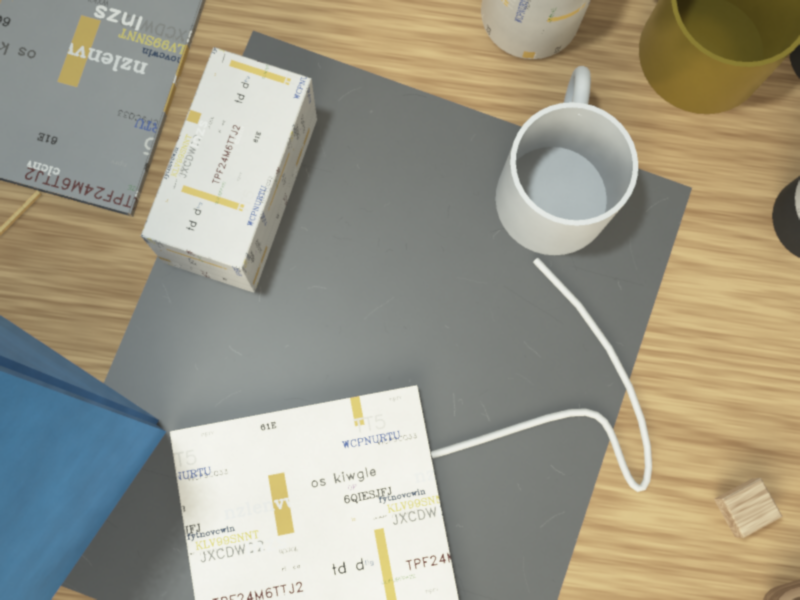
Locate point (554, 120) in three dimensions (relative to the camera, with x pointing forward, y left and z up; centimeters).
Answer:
(66.9, -9.6, 11.1)

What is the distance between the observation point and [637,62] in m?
0.739

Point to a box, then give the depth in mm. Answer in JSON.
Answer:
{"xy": [232, 170], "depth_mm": 641}

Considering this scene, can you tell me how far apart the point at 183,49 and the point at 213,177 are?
0.130 meters

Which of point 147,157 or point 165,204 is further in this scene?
point 147,157

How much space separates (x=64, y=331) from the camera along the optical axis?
694 millimetres

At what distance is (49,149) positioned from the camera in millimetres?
707

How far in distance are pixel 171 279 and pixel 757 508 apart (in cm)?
39.7

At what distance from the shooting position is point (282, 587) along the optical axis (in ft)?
2.153

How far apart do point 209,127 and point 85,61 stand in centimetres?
13.3

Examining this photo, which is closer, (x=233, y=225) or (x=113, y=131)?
(x=233, y=225)

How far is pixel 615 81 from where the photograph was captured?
73.6cm

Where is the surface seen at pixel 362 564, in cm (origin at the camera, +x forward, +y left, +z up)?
(66.0, 2.3, -16.2)

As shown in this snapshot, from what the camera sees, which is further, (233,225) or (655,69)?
(655,69)

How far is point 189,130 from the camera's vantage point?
0.645 m

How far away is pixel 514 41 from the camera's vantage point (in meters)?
0.712

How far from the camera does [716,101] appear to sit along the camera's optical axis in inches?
27.97

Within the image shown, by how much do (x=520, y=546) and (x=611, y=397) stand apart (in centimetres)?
11.2
